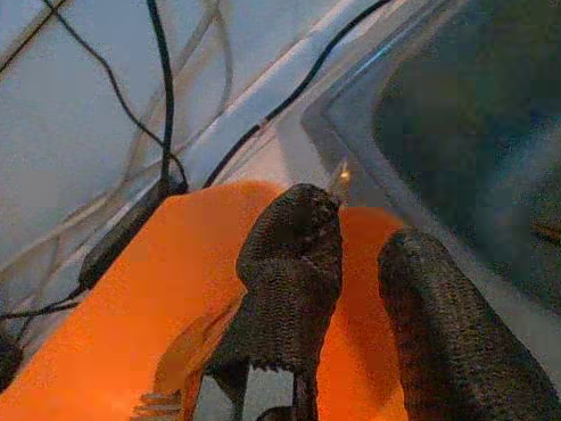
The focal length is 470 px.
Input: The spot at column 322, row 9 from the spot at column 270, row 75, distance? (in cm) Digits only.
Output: 8.0
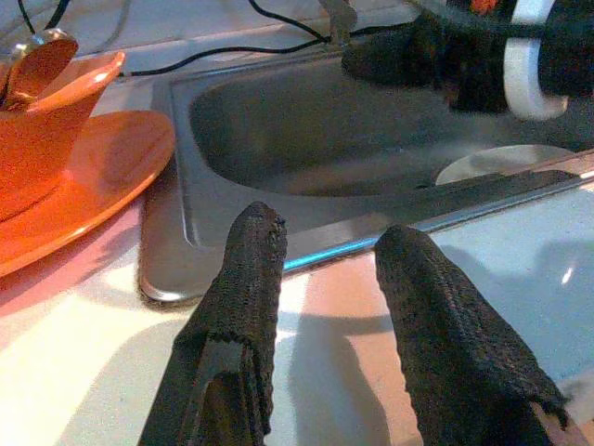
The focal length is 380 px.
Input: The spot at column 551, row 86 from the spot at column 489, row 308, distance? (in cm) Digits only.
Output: 12.7
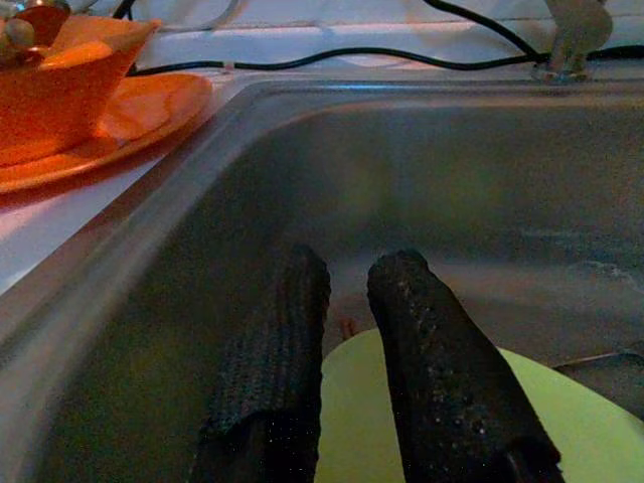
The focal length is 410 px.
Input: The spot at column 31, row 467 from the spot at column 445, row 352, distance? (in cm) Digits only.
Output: 9.9
